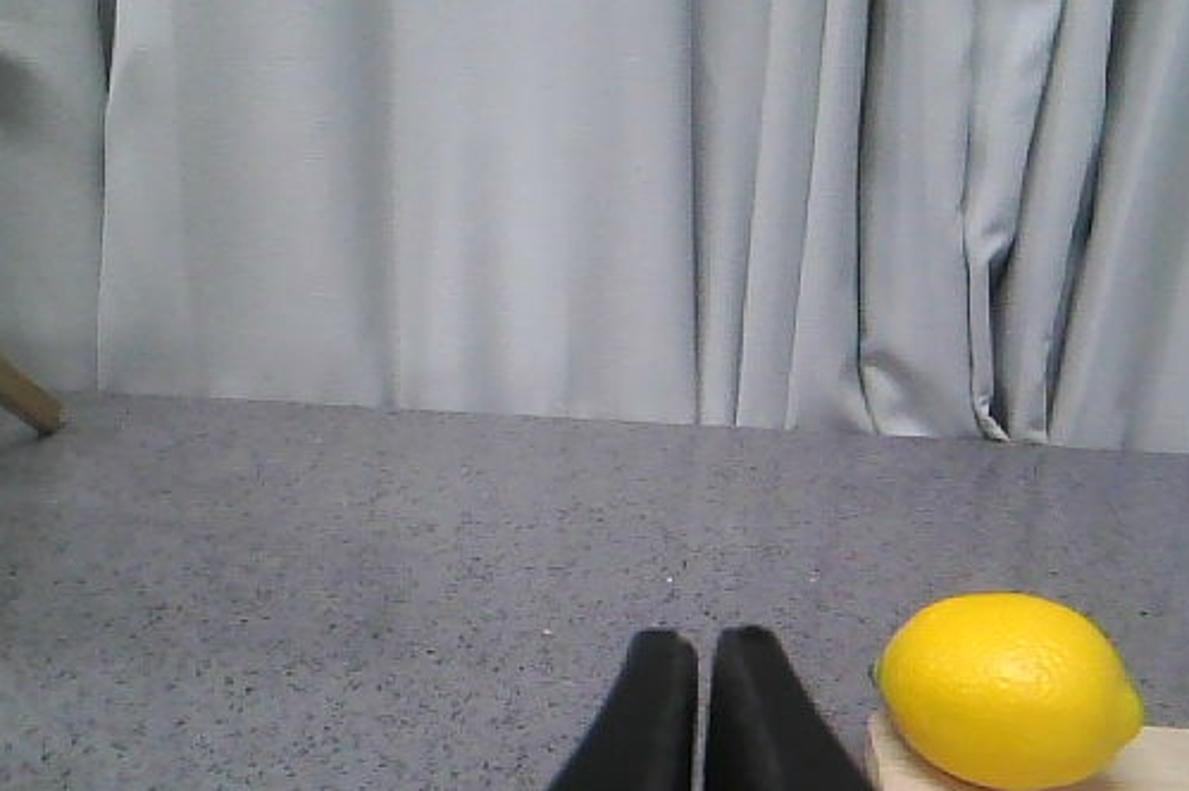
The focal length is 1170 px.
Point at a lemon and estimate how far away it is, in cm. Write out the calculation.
Position in the image: (1004, 684)
Endpoints: (908, 740), (1107, 641)
Apparent size = √((1107 - 908)² + (740 - 641)²) = 222 px
Real size ≈ 7.7 cm
Depth = focal length × real size / apparent size = 1170 × 7.7 / 222 = 40.6 cm
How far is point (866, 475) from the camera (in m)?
0.711
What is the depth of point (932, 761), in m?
0.417
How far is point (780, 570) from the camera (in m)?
0.596
